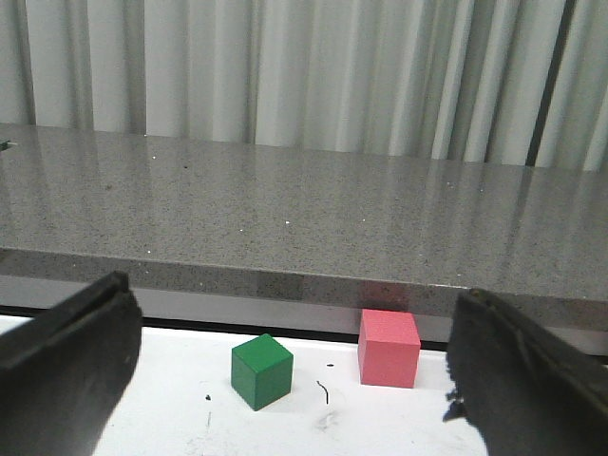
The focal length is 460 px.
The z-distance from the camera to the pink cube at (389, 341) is 507 mm.
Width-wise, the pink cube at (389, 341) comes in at 69 mm.
